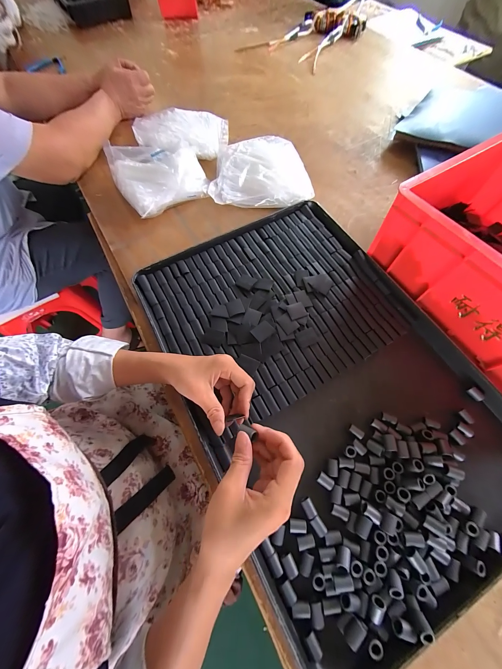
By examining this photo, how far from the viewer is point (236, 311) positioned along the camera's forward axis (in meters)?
0.39

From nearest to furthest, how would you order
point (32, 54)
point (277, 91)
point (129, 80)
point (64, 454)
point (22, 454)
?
point (22, 454)
point (64, 454)
point (129, 80)
point (277, 91)
point (32, 54)

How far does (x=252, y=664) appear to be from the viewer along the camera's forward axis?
2.744ft

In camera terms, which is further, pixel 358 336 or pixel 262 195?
pixel 262 195

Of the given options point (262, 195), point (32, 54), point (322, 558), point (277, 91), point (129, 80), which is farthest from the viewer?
point (32, 54)

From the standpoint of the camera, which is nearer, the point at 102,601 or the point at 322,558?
the point at 102,601

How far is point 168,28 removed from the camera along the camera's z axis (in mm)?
887

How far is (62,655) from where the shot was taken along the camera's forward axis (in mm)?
164

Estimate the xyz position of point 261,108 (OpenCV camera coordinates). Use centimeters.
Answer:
(3.1, -63.8, 67.9)

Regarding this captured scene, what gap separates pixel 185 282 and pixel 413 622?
0.51m

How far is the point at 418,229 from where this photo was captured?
13.18 inches

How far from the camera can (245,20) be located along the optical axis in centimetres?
91.9

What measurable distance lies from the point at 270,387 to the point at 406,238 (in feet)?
0.99

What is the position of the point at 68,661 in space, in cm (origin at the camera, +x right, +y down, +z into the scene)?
(-12.6, 22.6, 16.6)

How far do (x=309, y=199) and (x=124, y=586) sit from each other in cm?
67.0

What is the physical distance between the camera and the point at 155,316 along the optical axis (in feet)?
1.31

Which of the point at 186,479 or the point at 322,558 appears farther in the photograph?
the point at 186,479

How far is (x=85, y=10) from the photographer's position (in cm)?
85.3

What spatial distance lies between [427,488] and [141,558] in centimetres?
35.8

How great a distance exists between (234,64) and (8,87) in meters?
0.64

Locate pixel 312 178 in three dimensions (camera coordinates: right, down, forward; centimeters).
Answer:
(14.4, -36.3, 55.9)

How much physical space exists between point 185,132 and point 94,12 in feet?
2.76

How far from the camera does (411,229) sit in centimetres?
34.5
